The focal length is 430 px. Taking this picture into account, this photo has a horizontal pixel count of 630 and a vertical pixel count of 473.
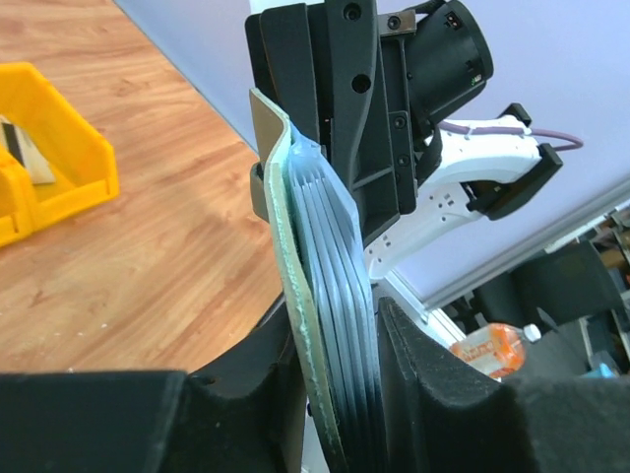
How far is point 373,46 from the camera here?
0.569 feet

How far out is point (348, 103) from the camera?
0.550 feet

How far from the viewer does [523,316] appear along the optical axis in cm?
242.5

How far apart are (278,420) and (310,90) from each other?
14.5 centimetres

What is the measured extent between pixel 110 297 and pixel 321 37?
0.46 metres

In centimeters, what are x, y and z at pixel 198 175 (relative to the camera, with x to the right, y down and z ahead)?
(-19.7, -10.3, 74.4)

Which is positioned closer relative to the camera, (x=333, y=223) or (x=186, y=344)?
(x=333, y=223)

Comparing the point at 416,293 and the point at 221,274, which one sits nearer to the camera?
the point at 221,274

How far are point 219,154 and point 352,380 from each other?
0.77m

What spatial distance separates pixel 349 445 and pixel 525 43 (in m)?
0.79

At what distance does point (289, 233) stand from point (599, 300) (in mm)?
2705

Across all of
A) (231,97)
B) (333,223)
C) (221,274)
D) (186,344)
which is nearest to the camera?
(333,223)

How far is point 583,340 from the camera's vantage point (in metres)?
4.45

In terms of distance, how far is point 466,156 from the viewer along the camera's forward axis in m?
0.39

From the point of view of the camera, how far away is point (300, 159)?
0.10 m

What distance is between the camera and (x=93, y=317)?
502 mm

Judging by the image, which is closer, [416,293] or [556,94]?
[556,94]

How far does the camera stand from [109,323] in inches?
20.06

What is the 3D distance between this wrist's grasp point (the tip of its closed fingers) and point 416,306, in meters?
0.86

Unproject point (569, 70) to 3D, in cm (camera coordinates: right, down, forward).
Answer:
(43.3, -28.3, 68.5)

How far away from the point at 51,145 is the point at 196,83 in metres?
0.46

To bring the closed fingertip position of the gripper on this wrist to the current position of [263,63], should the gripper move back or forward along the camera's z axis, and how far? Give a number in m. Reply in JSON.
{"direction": "forward", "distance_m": 0.048}

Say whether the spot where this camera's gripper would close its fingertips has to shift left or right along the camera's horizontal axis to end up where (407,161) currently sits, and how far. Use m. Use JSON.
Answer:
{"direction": "right", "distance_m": 0.032}

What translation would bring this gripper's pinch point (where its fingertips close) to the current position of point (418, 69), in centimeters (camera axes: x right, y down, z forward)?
(5.2, -12.3, 10.8)

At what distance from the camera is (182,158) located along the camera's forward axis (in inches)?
29.23

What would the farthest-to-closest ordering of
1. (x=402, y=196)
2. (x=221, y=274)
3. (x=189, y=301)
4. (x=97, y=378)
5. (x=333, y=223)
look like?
1. (x=221, y=274)
2. (x=189, y=301)
3. (x=402, y=196)
4. (x=333, y=223)
5. (x=97, y=378)

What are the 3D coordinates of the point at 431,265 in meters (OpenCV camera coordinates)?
(0.266, 0.066, 0.947)
